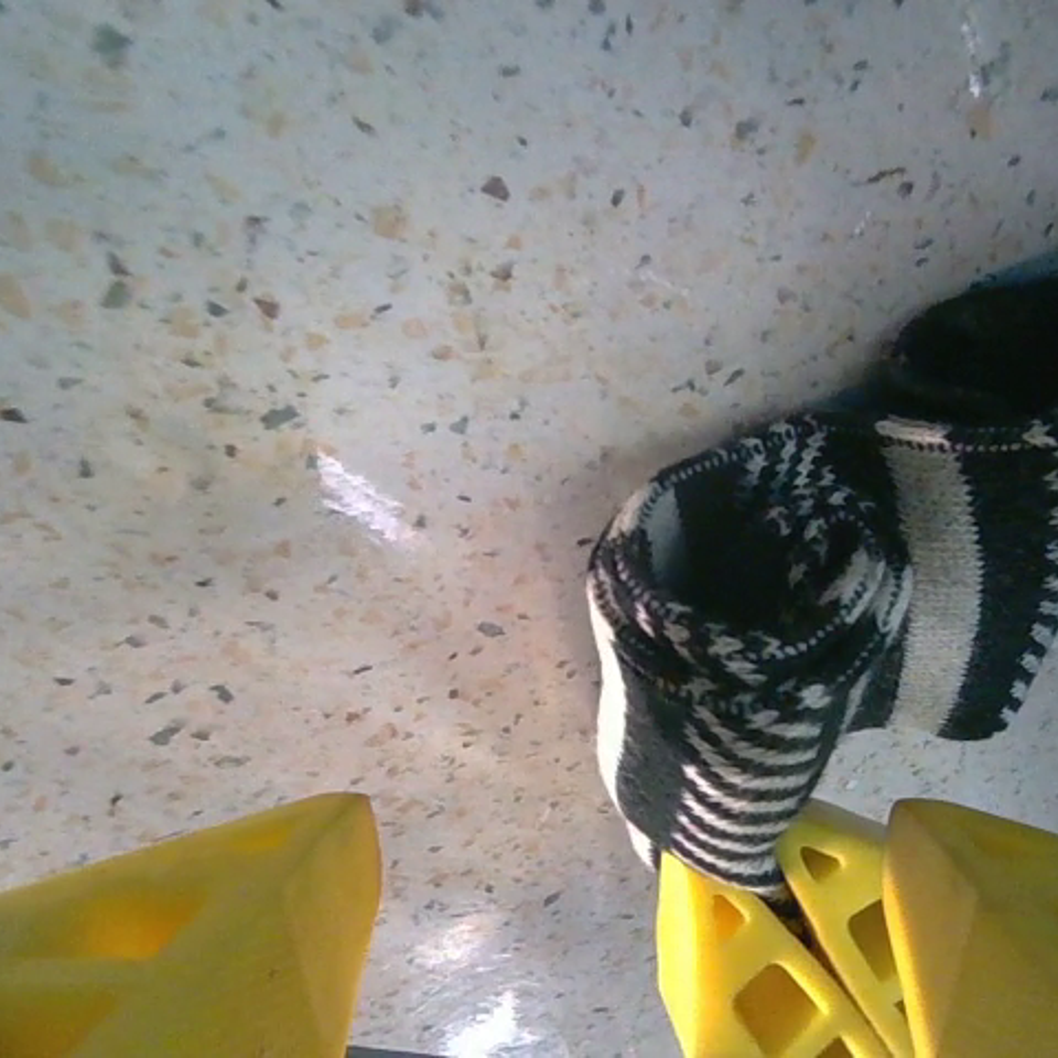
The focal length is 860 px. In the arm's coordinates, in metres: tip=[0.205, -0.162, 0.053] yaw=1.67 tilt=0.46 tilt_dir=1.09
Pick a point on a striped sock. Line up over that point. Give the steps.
Striped sock: at (794, 629)
Spot straight below the gripper: (510, 575)
Offset right in the image ~ 0.025 m
Offset up in the image ~ 0.013 m (measured parallel to the ground, though from here the point appears below the landing spot)
Image right, in the arm's axes = (cos(yaw), sin(yaw)) = (cos(1.67), sin(1.67)) = (-0.099, 0.995)
Image up, in the arm's axes = (-sin(yaw), cos(yaw)) = (-0.995, -0.099)
Move = offset right * image right + offset up * image up = 0.025 * (-0.099, 0.995) + 0.013 * (-0.995, -0.099) = (-0.015, 0.024) m
New position = tip + move = (0.205, -0.162) + (-0.015, 0.024) = (0.190, -0.138) m
Length of the move = sqrt((-0.015)**2 + 0.024**2) = 0.028 m
Already lined up (within 0.02 m)? 0.028 >= 0.02, so no
